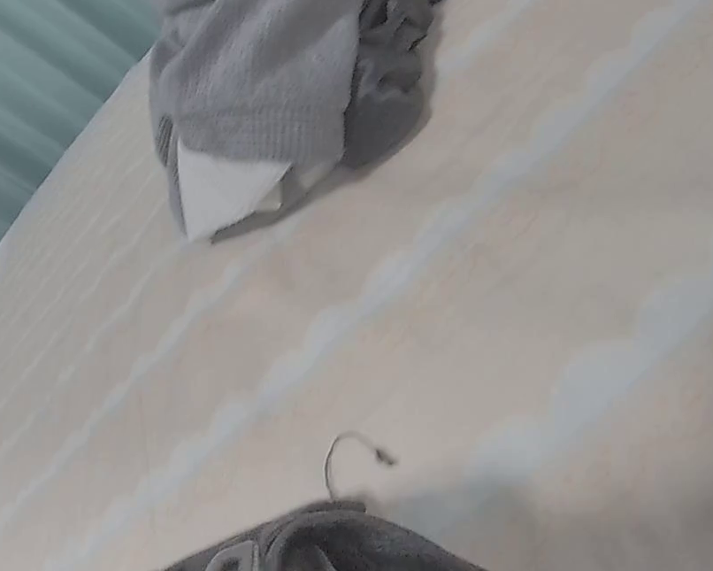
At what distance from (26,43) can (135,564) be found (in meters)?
1.500

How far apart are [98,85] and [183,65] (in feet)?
4.499

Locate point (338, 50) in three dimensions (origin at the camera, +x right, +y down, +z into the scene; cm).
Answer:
(-0.5, -9.7, 18.0)

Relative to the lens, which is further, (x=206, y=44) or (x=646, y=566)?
(x=206, y=44)

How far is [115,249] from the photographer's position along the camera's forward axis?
36.5cm

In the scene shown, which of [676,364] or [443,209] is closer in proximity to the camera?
[676,364]

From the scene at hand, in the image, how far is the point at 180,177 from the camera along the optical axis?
24.6cm

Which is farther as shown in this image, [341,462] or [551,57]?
[551,57]

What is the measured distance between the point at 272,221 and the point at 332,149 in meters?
0.061

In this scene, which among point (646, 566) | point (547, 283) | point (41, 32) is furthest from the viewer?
point (41, 32)

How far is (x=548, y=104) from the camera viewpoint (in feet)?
0.544

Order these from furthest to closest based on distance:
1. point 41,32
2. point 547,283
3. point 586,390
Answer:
point 41,32 > point 547,283 > point 586,390

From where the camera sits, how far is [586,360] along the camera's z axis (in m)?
0.117

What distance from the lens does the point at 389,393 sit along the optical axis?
146 mm

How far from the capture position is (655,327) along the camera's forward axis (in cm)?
11.0

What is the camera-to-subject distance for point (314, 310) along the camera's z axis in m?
0.183

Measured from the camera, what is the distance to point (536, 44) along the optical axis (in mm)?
185

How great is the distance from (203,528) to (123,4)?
1447 mm

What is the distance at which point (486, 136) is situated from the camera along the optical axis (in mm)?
176

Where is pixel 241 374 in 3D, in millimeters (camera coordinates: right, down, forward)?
(-48, 38, 189)

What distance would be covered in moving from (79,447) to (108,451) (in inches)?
1.65

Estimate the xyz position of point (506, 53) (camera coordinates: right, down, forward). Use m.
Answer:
(0.069, -0.101, 0.194)

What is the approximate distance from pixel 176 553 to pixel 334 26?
0.231 metres
